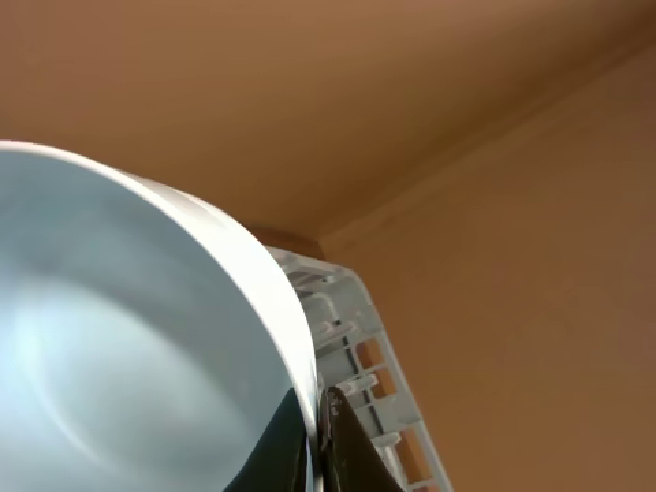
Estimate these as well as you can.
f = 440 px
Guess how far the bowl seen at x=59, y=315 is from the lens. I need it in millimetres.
133 millimetres
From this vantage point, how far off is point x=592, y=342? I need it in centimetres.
54.7 centimetres
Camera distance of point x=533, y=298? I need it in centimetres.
57.8 centimetres
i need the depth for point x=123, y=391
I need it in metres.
0.138 metres
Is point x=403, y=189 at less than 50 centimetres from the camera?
No
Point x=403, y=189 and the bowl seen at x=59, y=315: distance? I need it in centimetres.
55.9 centimetres
